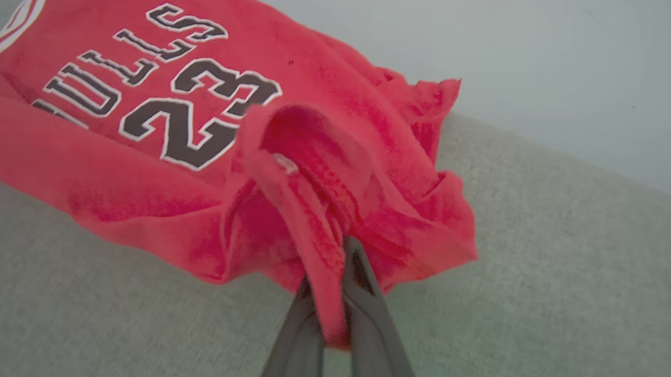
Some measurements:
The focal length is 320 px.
**Question:** Tell which is farther away: point (90,262) or point (532,190).
**Answer:** point (532,190)

**Question:** Tell which is farther away: point (587,177) or point (117,263).
**Answer:** point (587,177)

**Question:** I'd like the distance from the camera to point (469,302). (Unit: centimetres) Number only.
**Answer:** 16.7

**Question:** Guess how far point (18,299) is from the lens. (Unit: centimetres) Number only.
**Answer:** 15.8

